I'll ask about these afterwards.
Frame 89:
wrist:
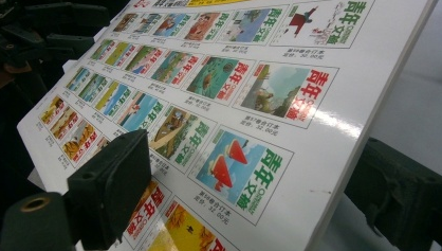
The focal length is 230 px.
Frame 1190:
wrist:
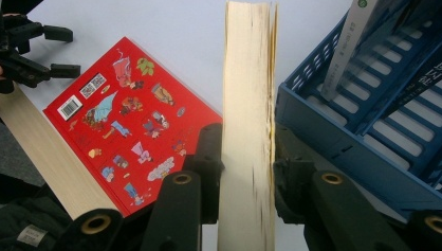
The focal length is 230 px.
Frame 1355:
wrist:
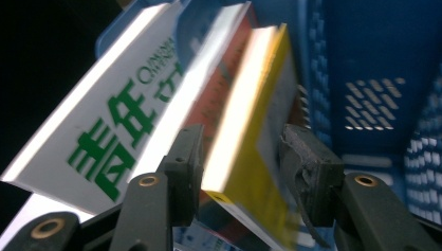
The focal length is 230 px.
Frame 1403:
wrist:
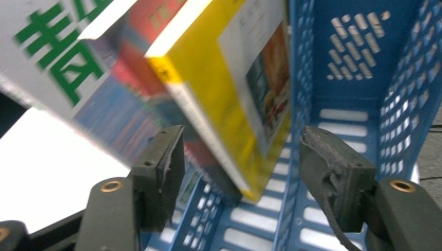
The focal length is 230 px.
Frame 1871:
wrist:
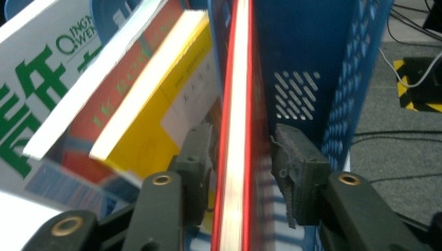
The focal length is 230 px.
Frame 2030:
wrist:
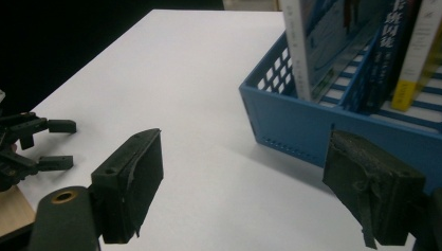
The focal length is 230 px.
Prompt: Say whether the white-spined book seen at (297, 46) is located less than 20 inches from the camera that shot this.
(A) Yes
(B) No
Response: A

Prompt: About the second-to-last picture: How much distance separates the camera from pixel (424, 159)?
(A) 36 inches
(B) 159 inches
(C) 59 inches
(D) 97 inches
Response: A

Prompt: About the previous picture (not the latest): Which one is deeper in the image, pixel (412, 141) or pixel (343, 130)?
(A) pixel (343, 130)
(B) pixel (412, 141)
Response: B

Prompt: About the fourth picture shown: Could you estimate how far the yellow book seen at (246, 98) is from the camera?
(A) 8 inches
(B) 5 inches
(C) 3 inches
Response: A

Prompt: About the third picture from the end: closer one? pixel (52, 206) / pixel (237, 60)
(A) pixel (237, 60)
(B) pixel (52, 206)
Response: A

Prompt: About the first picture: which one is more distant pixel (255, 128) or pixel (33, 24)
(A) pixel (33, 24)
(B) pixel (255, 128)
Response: A

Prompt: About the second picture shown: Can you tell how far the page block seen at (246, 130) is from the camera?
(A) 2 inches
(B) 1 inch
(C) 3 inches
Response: C

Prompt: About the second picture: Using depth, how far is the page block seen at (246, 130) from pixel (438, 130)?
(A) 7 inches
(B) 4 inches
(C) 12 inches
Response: C

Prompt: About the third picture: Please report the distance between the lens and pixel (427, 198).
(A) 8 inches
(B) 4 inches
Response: A

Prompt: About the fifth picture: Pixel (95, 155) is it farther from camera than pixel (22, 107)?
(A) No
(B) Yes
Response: A

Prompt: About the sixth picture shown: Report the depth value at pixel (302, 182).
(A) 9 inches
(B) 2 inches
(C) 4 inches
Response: A

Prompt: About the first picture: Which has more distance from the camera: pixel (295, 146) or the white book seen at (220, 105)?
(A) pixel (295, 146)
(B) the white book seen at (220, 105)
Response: B

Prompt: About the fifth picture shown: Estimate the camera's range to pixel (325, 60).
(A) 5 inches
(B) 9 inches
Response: B

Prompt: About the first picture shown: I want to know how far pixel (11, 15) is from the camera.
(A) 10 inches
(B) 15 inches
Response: A

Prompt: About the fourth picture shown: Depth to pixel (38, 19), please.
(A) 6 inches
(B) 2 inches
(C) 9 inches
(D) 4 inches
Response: A

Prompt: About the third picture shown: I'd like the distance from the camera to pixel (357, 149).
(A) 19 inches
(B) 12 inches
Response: B

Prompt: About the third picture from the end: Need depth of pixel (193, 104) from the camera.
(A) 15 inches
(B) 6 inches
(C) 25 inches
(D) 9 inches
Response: B

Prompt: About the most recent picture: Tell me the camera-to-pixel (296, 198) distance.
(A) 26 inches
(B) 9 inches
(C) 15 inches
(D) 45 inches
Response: B

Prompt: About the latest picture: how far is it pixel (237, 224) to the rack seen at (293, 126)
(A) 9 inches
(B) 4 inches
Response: B

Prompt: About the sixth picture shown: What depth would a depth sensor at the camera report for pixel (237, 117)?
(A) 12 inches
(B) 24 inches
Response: A

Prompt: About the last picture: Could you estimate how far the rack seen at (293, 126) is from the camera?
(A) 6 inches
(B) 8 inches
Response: B

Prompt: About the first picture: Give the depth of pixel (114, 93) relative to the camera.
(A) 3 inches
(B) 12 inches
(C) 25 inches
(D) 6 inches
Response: D

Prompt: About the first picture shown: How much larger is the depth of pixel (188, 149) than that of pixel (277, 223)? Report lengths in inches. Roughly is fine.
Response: 1 inch.

